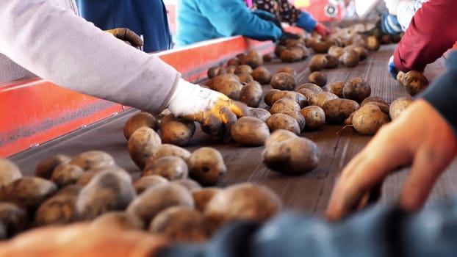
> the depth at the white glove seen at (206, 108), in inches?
The camera is 67.5 in from the white glove seen at (206, 108).
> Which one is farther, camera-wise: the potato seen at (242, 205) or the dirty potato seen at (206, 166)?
Farther: the dirty potato
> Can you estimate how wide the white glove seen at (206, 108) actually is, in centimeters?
Around 8.7 cm across.
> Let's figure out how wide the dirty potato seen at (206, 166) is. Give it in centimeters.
Around 6.6 cm, I'd say.
